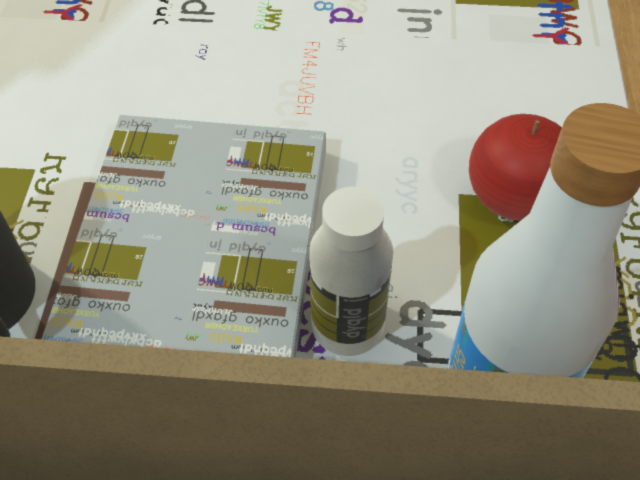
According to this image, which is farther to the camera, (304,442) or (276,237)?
(276,237)

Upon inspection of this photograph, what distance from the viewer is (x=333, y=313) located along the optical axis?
435mm

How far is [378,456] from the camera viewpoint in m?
0.325

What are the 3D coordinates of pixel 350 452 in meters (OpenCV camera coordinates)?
(0.012, 0.085, 0.324)

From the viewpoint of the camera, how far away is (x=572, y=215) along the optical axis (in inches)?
10.76

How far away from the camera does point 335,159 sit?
0.558 m

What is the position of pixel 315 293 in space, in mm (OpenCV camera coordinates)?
(-2, 29, 435)

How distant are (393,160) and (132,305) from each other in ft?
0.668

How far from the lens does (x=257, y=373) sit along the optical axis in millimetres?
280

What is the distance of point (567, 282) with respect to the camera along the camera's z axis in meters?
0.298

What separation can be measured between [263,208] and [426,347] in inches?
5.18

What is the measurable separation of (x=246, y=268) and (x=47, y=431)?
0.575 ft

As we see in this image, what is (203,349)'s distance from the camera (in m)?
0.451

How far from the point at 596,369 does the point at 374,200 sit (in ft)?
0.576

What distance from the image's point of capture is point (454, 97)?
0.591m

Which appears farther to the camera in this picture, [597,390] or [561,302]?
[561,302]

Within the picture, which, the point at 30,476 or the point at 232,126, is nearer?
the point at 30,476
